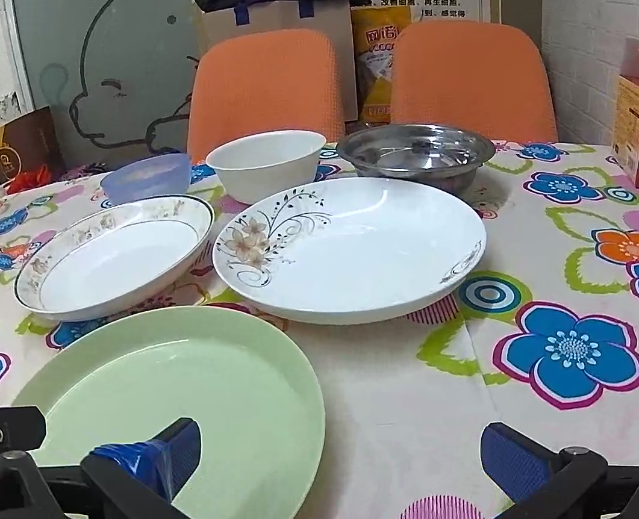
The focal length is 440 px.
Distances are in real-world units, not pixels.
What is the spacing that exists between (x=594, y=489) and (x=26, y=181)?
1.793 metres

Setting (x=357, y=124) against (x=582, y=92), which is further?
(x=357, y=124)

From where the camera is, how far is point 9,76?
1487 mm

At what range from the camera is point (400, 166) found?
0.433m

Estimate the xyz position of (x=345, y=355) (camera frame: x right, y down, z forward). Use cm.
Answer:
(1.4, 5.2, 24.1)

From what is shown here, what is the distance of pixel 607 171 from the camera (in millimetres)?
440

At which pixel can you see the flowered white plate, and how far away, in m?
(352, 248), 0.336 m

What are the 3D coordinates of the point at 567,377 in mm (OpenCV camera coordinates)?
(130, 59, 205)

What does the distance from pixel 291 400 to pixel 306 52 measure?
2.853ft

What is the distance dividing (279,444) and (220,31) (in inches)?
49.28

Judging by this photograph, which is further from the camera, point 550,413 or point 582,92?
point 582,92

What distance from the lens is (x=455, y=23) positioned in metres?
0.887

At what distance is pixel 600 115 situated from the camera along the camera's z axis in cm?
88.5

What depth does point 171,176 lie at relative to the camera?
1.381 ft

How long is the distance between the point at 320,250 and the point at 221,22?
1.098 m

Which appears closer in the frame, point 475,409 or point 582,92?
point 475,409

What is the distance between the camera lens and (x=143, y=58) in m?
1.444

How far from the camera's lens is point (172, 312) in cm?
26.3
